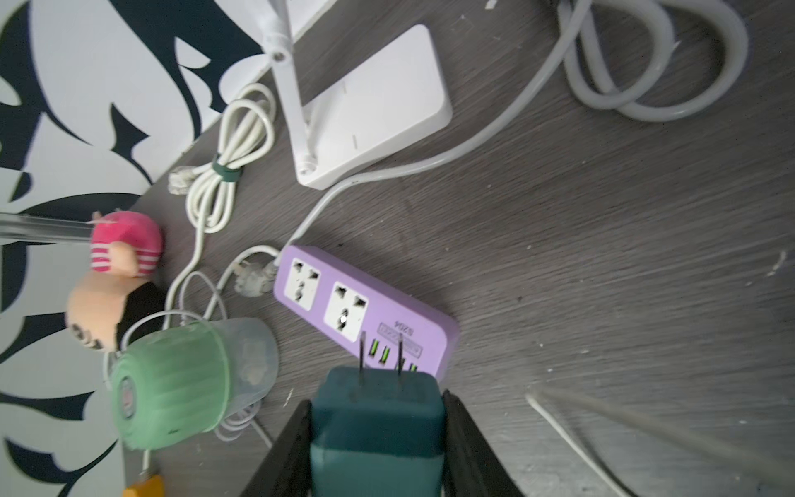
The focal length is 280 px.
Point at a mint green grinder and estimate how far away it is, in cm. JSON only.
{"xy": [194, 371], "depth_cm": 21.5}
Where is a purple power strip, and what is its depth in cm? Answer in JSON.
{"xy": [329, 292], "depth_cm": 22.4}
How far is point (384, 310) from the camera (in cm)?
19.7
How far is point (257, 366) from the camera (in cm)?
26.1
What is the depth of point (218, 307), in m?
0.35
